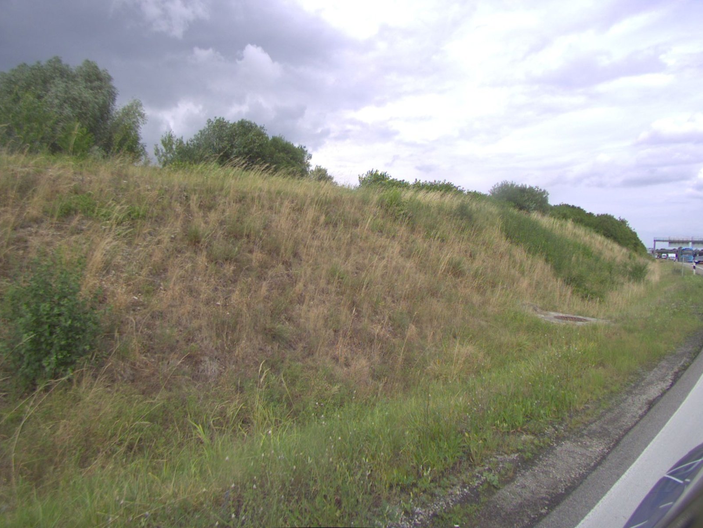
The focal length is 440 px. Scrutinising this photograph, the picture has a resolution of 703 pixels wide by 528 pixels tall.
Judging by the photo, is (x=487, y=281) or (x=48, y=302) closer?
(x=48, y=302)

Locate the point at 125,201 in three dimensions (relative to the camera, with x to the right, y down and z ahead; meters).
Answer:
(-4.00, -1.05, 7.48)

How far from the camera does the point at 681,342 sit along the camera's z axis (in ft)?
26.5

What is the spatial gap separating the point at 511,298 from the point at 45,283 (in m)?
10.4

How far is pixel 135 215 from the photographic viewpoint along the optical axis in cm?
739

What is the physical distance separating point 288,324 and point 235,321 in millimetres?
963

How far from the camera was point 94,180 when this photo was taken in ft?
25.4

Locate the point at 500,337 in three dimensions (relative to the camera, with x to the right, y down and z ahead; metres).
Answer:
(3.03, 1.43, 9.07)

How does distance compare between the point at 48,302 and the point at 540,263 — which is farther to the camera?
the point at 540,263

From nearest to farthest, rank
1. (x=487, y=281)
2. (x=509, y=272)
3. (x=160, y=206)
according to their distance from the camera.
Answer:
(x=160, y=206) → (x=487, y=281) → (x=509, y=272)

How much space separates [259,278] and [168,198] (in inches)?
99.8

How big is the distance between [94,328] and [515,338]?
7.58 m

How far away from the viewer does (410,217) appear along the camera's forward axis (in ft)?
46.8

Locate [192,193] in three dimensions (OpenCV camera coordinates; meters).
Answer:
(-3.35, -1.42, 8.99)

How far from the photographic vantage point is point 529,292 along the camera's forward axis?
13537 mm

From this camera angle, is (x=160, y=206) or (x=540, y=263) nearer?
(x=160, y=206)

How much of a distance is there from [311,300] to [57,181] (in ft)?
15.6

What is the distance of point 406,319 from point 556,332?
322cm

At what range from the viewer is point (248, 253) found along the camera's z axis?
8.11 m

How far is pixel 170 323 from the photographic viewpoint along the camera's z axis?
585 cm

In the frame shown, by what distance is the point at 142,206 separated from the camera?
7.47 m

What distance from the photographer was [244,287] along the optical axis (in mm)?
7000

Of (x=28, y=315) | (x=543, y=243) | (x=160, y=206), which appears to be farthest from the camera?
(x=543, y=243)
